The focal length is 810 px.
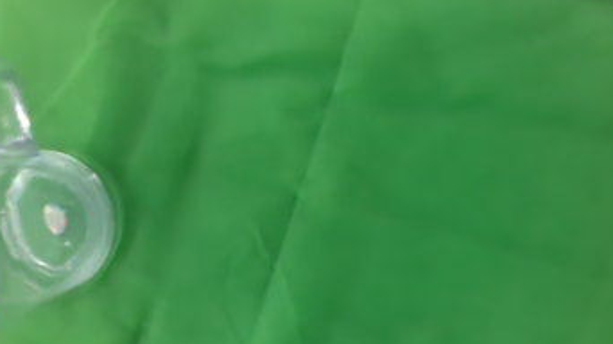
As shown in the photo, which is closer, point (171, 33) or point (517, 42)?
point (517, 42)

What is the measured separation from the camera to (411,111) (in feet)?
1.27

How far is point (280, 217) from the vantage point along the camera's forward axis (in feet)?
1.32

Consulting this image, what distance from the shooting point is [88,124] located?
0.41 meters

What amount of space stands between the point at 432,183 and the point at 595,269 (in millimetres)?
86

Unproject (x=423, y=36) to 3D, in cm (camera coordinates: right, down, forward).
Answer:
(5.6, -6.4, 38.1)

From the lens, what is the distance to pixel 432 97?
38.4cm

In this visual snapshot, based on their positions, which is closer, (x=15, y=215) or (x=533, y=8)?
(x=533, y=8)

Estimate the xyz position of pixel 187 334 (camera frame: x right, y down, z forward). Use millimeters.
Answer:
(-61, 83, 417)

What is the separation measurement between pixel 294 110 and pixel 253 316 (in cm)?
10.6

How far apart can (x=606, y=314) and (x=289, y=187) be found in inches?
6.42

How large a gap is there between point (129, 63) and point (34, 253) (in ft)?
0.36

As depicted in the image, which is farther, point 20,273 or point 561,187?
point 20,273

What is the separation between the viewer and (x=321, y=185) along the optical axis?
0.40 metres

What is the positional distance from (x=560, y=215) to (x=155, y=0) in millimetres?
223

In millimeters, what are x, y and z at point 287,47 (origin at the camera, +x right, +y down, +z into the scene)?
(-9, -61, 394)

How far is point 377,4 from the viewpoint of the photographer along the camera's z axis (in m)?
0.38

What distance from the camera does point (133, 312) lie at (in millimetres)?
421

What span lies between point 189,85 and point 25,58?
8.6cm

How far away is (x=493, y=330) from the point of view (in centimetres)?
39.0

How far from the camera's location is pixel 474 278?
1.278 ft
